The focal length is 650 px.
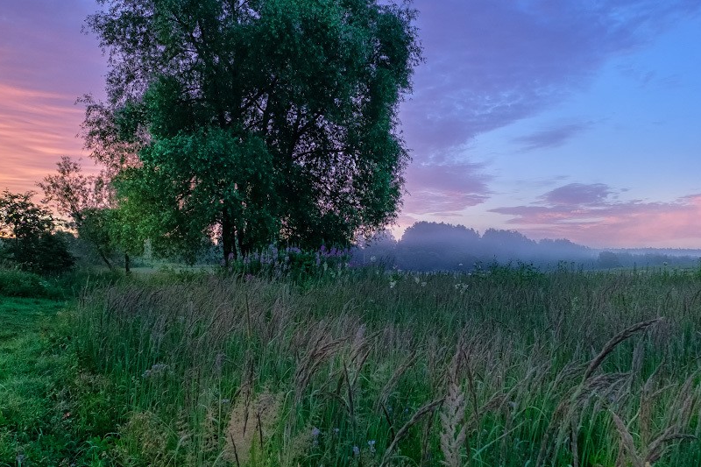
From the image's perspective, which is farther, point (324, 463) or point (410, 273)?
point (410, 273)

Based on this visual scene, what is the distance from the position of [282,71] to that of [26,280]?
1434 centimetres

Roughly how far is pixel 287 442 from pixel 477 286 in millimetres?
10845

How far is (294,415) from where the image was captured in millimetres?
4216

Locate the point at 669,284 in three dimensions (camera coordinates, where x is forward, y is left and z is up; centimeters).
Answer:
(1263, -657, -105)

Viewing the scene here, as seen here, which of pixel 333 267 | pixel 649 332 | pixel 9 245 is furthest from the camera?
pixel 9 245

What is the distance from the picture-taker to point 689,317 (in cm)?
797

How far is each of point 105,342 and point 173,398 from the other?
3598 millimetres

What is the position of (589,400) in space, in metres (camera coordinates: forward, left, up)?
(3.40, -1.32, -0.92)

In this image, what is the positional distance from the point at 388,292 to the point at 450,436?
10.3 metres

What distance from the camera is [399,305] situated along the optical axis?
1142cm

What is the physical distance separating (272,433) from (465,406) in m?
1.22

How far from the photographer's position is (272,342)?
7070mm

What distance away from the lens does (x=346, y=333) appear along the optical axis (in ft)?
21.4

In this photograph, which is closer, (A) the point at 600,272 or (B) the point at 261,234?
(A) the point at 600,272

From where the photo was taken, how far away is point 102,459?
564cm

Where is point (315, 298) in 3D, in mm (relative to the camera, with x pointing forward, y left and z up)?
(12212, 594, -1240)

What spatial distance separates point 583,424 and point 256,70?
22.0 meters

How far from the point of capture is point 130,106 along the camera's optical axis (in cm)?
2496

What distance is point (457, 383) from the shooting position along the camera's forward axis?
3.99 meters

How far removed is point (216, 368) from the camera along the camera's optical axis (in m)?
5.20

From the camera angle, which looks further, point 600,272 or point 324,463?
point 600,272

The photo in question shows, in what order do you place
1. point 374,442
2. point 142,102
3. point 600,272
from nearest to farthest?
point 374,442, point 600,272, point 142,102
